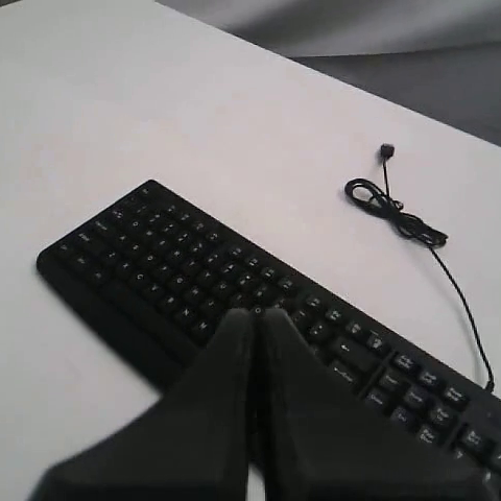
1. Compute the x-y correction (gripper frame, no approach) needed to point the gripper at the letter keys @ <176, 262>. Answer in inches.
Left by 2.3 inches, down by 4.3 inches
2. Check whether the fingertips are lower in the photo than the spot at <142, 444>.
No
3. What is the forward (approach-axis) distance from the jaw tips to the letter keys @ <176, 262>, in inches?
12.1 inches
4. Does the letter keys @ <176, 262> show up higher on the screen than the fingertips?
Yes
